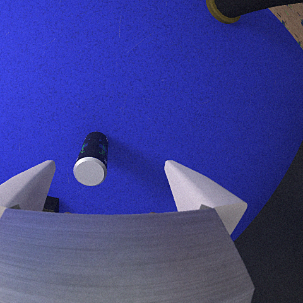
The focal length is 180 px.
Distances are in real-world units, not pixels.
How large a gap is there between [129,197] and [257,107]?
424 millimetres

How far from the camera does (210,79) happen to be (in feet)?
1.225

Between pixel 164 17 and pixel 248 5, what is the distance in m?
0.173

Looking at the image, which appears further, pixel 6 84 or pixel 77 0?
pixel 6 84

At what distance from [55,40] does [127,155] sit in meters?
0.298

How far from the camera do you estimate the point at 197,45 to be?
0.337 m

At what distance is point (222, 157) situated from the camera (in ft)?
1.531

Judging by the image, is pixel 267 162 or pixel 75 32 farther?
pixel 267 162

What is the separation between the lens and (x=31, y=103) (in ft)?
1.019

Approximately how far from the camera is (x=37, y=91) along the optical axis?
0.305m

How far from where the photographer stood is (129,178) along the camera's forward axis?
434 millimetres

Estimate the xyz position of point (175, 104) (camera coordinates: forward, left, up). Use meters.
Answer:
(0.381, -0.054, 0.101)

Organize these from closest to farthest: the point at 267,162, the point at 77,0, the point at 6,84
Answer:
the point at 77,0 < the point at 6,84 < the point at 267,162

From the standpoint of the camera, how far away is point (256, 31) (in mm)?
344

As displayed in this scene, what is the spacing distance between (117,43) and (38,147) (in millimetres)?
288

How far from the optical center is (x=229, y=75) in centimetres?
37.8

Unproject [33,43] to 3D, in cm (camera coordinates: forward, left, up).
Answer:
(26.1, 22.8, 22.6)
